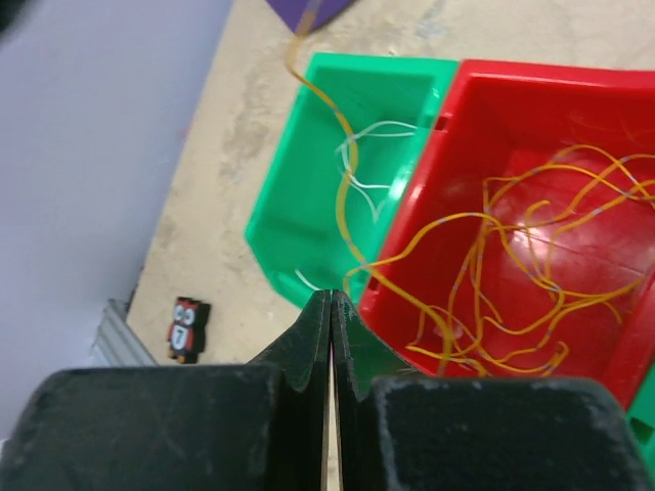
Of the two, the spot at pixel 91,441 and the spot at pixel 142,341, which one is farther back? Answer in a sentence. Of the spot at pixel 91,441 and the spot at pixel 142,341, the camera is farther from the spot at pixel 142,341.
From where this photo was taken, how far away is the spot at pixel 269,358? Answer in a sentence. Along the camera's viewing axis, the spot at pixel 269,358 is 8.2 cm out.
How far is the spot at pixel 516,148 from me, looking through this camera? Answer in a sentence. The spot at pixel 516,148 is at a depth of 25.0 cm.
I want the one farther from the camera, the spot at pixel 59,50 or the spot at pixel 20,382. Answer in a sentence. Between the spot at pixel 59,50 and the spot at pixel 20,382, the one lying at greater depth is the spot at pixel 20,382.
